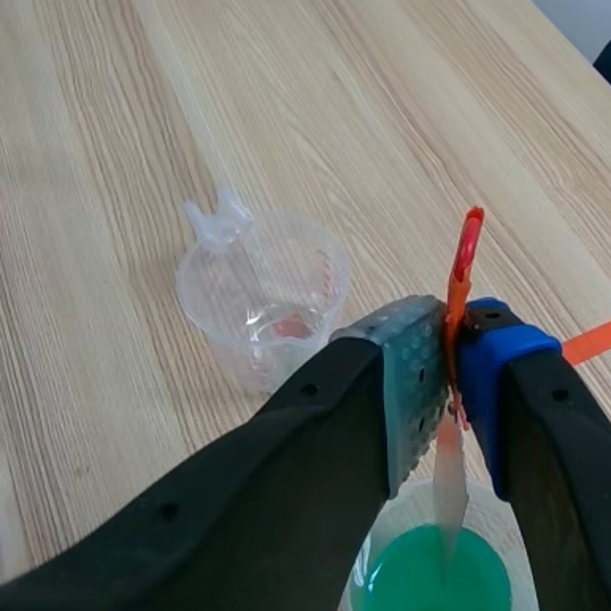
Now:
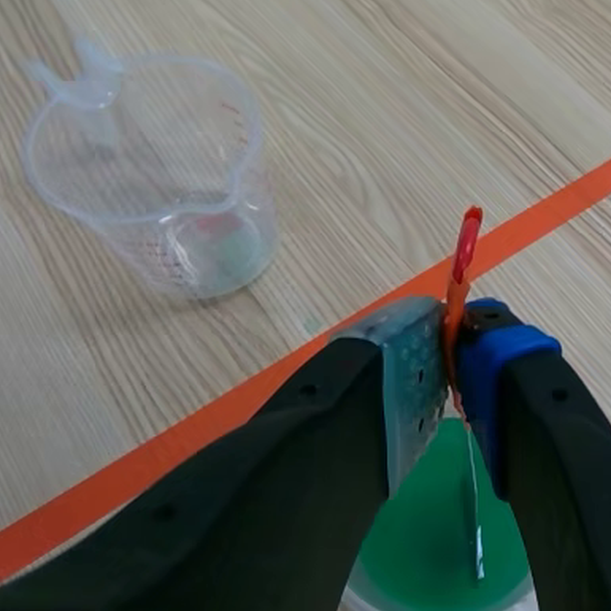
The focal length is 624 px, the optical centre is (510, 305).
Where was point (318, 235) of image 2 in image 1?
hidden
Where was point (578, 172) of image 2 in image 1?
[579, 330]
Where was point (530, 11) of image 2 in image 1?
[562, 185]
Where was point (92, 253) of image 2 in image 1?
[190, 338]
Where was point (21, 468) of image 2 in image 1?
[114, 507]
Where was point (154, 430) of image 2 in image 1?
hidden
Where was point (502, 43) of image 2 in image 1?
[535, 210]
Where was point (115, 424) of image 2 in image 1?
hidden
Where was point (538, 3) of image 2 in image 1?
[569, 179]
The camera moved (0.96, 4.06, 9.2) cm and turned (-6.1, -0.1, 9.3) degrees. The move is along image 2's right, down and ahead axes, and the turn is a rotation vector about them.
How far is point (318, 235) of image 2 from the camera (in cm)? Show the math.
Match in image 1: hidden, so can't triangulate
Depth by eye ≈ 34.1 cm
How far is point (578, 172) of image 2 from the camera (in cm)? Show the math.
Match in image 1: (579, 330)
Lens distortion: small
Corrected for the turn = (579, 330) rotated by (6.1, 0.1, -9.3) degrees = (578, 252)
Parallax in y = 252 - 172 = 80 px
Pixels from centre = 252 - 305 = -53 px
Depth = (focal length * move down - pixels from centre * move ahead) / parallax = (624 * 4.06 - (-53) * 9.2) / 80 = (2533.44 - (-487.6)) / 80 = 3021.04 / 80 = 37.8 cm
